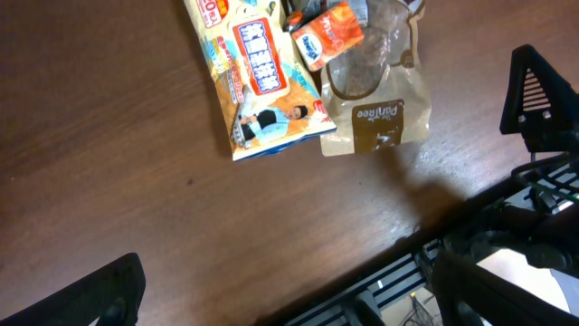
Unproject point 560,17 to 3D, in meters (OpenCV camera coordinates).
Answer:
(0.434, -0.234, 0.468)

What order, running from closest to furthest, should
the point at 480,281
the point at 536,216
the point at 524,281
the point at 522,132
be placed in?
the point at 480,281 < the point at 522,132 < the point at 536,216 < the point at 524,281

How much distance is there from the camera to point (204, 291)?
0.395 meters

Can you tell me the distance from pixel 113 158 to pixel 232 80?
0.572 ft

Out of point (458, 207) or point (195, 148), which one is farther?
point (458, 207)

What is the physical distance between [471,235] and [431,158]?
129mm

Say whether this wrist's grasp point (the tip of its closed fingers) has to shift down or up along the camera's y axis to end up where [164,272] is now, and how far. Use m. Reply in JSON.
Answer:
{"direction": "down", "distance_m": 0.108}

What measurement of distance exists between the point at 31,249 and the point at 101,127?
0.169 meters

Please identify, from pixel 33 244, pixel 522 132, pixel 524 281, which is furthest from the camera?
pixel 524 281

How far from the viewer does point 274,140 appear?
0.364 m

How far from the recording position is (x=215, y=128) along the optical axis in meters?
0.379

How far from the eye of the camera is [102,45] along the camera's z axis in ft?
1.135

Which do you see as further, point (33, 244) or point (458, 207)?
point (458, 207)

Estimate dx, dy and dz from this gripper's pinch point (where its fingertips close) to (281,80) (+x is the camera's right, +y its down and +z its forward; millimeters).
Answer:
(-9, -135, 263)

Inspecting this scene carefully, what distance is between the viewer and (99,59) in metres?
0.347

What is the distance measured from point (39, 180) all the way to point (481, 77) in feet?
2.042

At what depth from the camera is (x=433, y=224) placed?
0.458m

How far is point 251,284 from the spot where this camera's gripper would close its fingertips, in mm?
344

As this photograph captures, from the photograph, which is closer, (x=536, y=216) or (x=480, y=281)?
(x=480, y=281)

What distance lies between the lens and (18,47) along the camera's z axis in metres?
0.330

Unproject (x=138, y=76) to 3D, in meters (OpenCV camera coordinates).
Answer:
(-0.184, -0.106, 0.356)

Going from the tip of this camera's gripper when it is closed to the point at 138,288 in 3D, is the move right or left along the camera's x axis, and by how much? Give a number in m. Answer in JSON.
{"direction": "left", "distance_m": 0.047}

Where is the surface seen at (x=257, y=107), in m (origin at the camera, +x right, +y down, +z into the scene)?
(-0.039, -0.068, 0.357)

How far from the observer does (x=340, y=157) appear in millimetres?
417

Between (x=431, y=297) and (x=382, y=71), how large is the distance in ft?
1.140

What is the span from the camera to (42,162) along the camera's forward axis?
34.4cm
